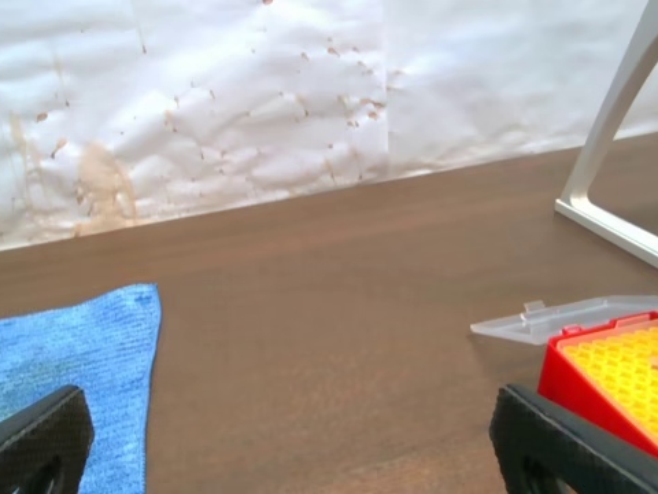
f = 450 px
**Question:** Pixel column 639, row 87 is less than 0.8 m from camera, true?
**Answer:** yes

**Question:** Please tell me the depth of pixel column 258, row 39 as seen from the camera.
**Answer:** 0.54 m

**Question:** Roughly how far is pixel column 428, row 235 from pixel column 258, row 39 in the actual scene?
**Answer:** 0.31 m

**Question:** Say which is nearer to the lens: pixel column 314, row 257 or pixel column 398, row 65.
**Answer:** pixel column 314, row 257

